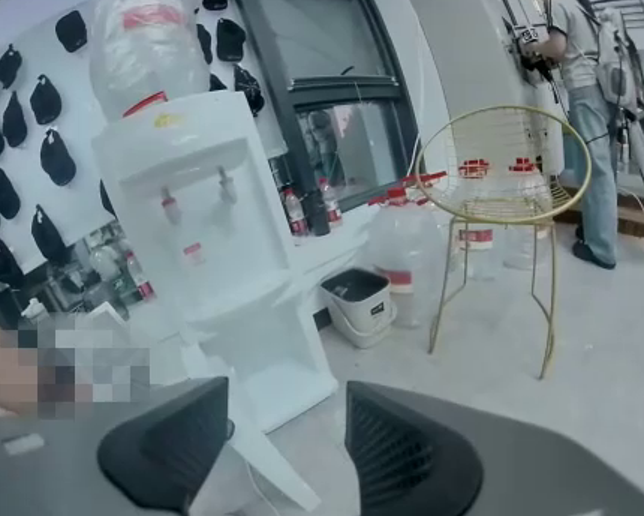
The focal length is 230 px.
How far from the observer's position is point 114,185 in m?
0.285

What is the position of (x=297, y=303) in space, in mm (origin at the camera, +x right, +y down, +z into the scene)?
(-63, 118, 574)

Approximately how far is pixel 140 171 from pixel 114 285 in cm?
70.0

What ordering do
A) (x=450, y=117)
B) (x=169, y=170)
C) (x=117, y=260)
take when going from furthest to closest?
1. (x=450, y=117)
2. (x=117, y=260)
3. (x=169, y=170)

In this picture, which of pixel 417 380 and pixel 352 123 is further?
pixel 352 123

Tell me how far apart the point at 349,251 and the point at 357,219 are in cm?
19.6

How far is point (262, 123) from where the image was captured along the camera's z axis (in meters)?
1.024

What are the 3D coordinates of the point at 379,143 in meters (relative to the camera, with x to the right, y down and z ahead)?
(0.423, -0.812, 1.531)

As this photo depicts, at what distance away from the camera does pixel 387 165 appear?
63.67 inches

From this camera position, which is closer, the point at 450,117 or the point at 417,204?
the point at 417,204

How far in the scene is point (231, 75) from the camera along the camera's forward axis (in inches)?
35.36

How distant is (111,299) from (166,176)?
639mm

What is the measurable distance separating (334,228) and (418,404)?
0.985m

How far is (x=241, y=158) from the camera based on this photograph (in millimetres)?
410

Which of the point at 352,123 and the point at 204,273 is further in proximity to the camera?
the point at 352,123

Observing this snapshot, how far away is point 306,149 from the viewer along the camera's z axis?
3.554 ft

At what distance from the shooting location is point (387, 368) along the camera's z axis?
727 millimetres

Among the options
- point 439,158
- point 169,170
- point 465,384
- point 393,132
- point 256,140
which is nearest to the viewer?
point 169,170

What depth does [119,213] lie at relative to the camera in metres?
0.298

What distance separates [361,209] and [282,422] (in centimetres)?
109.8

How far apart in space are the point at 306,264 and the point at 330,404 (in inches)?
20.40

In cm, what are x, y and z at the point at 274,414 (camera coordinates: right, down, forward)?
(-12.9, 46.7, 57.3)

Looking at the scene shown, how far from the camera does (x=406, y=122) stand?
4.789ft
